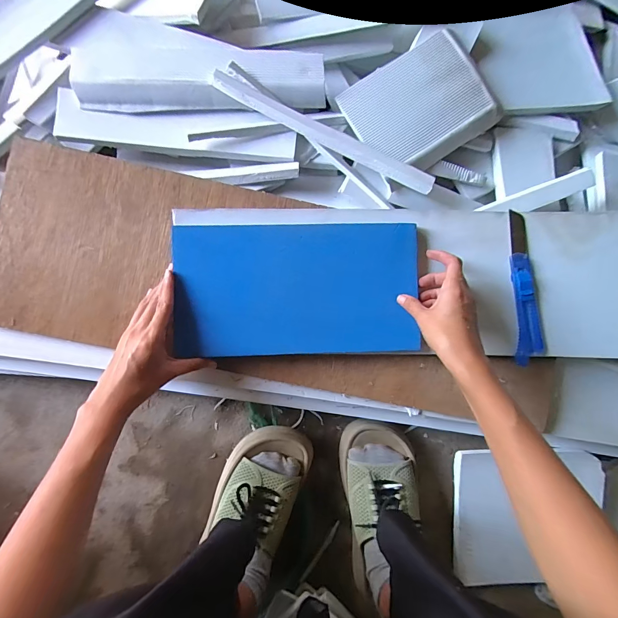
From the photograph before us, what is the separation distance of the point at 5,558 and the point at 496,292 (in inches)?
21.34

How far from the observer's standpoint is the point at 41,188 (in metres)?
0.42

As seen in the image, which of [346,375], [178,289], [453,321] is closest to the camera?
[453,321]

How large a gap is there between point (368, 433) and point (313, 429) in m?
0.08

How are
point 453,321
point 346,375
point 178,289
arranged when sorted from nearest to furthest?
point 453,321, point 178,289, point 346,375

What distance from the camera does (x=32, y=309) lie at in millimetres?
418

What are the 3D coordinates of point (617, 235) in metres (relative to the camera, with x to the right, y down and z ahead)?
(0.567, -0.135, 0.652)

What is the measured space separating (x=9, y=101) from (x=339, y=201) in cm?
42.9

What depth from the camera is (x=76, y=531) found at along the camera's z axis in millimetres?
304

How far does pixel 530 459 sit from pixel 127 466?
48.2cm

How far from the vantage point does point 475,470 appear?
46.5 centimetres

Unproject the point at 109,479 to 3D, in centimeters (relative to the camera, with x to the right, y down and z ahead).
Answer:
(-27.1, 23.2, 48.3)

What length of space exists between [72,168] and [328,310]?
1.146ft

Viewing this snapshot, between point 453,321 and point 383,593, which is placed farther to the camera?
point 383,593

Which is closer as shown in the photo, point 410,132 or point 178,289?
point 178,289

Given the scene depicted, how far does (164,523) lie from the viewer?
491mm

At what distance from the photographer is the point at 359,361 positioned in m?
0.44

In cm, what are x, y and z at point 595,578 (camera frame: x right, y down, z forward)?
(19.4, 18.3, 24.1)

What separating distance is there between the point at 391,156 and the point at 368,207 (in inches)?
2.62

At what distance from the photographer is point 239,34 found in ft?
1.55

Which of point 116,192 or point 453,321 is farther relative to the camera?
point 116,192

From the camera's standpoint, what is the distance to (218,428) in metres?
0.50

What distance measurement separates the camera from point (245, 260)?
1.361 feet
